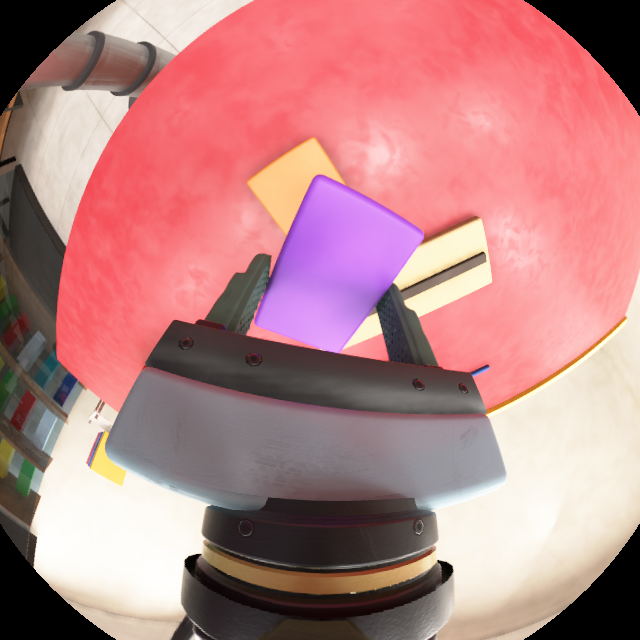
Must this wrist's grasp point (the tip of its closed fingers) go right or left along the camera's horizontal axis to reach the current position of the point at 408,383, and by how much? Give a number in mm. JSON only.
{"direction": "right", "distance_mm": 23}

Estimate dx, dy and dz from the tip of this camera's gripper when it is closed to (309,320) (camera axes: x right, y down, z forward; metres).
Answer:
(-0.011, 0.027, 0.003)

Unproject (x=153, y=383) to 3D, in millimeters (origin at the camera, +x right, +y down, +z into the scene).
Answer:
(-41, 16, 44)

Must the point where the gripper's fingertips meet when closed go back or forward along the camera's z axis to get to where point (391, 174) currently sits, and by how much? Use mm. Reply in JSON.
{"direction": "forward", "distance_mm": 63}

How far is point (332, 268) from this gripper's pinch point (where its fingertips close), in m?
0.022

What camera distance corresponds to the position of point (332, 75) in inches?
5.54

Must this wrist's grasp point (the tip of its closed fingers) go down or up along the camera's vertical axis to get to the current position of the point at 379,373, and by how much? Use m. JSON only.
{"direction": "down", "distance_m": 0.043}

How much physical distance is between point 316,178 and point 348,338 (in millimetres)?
108

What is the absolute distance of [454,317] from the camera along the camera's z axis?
1.110 feet

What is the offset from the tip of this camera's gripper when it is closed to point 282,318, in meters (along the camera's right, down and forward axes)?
(-0.030, 0.026, 0.003)

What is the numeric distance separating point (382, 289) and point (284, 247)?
2.52 inches

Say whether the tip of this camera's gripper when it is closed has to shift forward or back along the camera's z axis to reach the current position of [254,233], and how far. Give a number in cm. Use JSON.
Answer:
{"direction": "forward", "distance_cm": 11.5}

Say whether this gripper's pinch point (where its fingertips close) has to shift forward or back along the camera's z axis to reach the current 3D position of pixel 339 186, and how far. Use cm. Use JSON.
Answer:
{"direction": "back", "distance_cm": 5.0}

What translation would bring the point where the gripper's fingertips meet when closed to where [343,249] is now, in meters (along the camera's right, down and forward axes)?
(0.009, -0.012, -0.029)

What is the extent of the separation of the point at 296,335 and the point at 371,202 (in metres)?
0.102

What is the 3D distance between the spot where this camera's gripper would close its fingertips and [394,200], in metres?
0.163

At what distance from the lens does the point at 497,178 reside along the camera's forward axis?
7.56 inches

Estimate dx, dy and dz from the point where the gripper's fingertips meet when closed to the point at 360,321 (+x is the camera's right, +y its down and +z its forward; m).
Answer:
(0.023, 0.028, 0.003)

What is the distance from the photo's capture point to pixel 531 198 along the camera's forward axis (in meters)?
0.195

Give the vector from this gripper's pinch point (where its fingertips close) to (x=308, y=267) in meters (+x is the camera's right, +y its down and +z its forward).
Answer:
(-0.011, -0.003, -0.021)
